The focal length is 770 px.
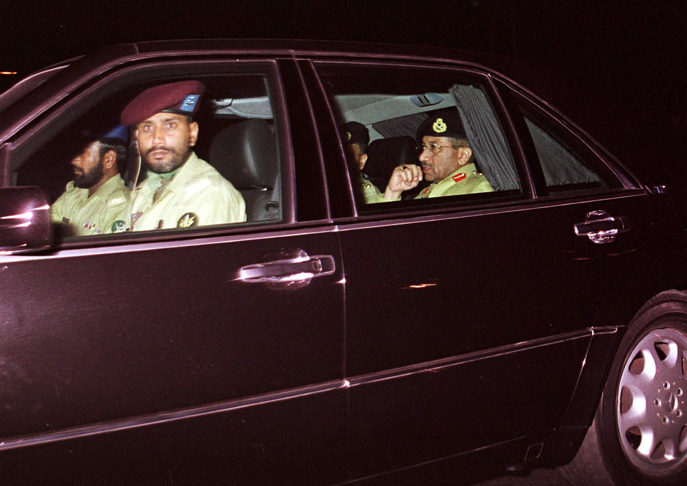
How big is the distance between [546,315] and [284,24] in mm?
16660

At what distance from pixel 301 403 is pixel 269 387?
116 millimetres

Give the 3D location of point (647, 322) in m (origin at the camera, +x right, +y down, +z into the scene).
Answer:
(1.17, 0.31, 2.96)

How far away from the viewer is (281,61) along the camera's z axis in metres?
2.38

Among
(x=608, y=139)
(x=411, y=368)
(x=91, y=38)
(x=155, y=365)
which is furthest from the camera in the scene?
(x=91, y=38)

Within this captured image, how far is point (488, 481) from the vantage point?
3.23 m

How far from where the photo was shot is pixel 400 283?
2.34 meters

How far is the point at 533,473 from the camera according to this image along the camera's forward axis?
3.26 metres

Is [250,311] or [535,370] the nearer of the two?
[250,311]

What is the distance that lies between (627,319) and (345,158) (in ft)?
4.20

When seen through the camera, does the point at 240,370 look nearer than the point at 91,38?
Yes

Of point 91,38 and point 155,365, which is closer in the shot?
point 155,365

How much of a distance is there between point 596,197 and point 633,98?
1546cm

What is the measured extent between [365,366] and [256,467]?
43 centimetres

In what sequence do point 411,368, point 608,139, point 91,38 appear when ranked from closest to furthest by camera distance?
point 411,368, point 608,139, point 91,38

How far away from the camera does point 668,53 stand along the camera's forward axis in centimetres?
1645

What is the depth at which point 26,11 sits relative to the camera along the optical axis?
52.5 feet

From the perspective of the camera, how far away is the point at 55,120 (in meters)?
2.04

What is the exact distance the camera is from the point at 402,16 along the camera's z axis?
19062mm

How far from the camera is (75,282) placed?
75.8 inches

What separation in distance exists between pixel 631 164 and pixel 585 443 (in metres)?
1.11

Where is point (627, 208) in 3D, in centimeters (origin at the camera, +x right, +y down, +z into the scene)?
(108, -13, 293)

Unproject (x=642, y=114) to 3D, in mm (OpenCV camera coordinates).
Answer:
(6033, -2602, 15492)
